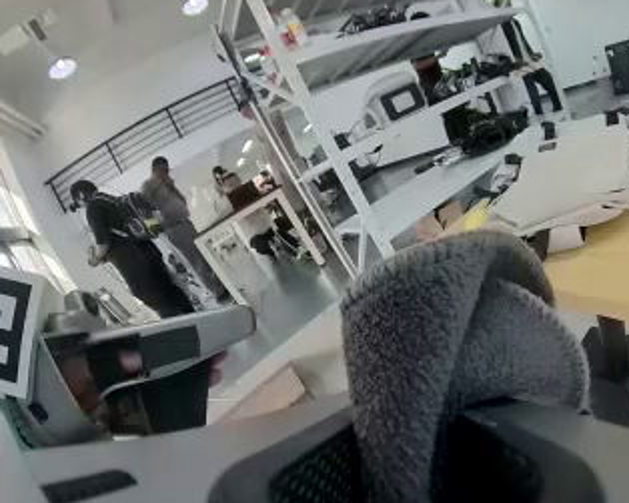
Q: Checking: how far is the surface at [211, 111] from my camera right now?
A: 6.05m
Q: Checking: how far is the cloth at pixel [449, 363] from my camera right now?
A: 0.07m
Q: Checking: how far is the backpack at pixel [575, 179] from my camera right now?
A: 0.39m
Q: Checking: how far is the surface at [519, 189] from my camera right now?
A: 0.49m
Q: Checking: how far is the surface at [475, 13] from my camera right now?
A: 1.31m
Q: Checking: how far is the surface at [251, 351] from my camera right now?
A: 1.96m
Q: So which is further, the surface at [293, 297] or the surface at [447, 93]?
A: The surface at [293, 297]
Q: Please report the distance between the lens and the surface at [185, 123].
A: 6.00m
